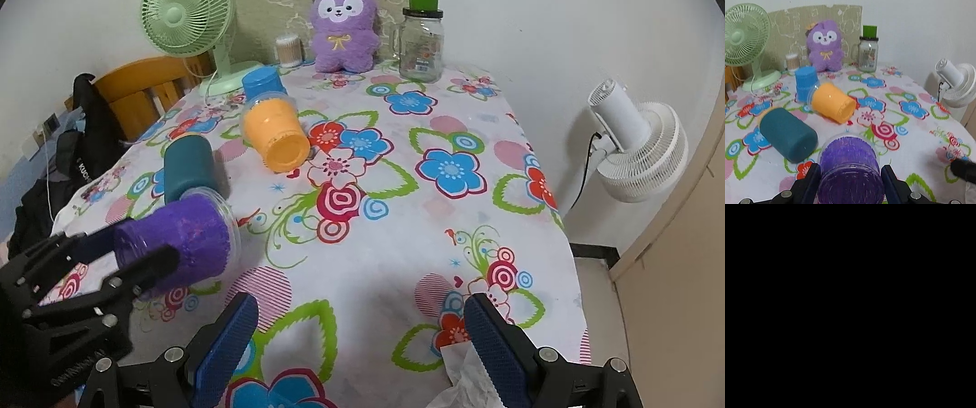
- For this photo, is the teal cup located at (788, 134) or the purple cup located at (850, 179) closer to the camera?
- The purple cup.
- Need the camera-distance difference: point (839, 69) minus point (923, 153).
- ~34.6 centimeters.
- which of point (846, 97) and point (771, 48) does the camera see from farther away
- Point (771, 48).
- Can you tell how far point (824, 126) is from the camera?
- ~28.3 centimeters.
